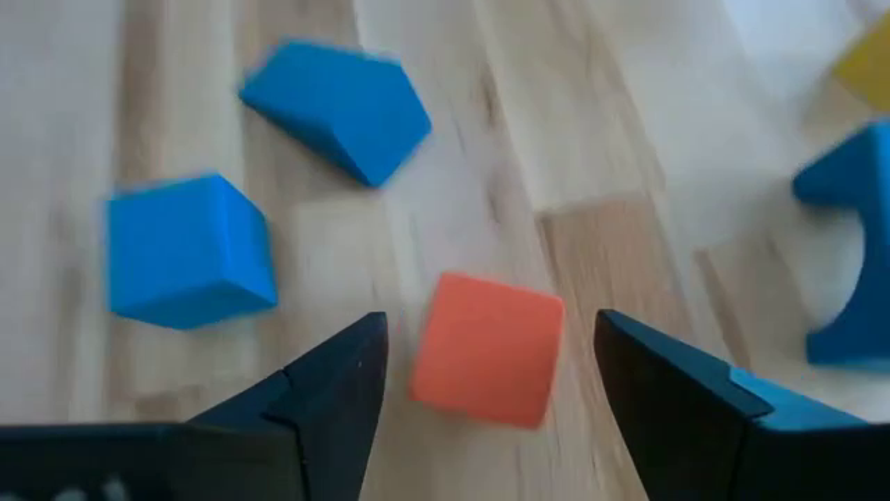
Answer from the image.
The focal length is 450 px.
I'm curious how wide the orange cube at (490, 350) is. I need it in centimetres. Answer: about 2.9 cm
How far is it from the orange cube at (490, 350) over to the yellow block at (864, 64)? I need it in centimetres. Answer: about 15.8 cm
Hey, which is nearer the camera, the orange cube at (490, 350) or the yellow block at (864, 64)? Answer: the orange cube
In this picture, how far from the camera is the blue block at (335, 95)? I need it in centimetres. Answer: about 13.2 cm
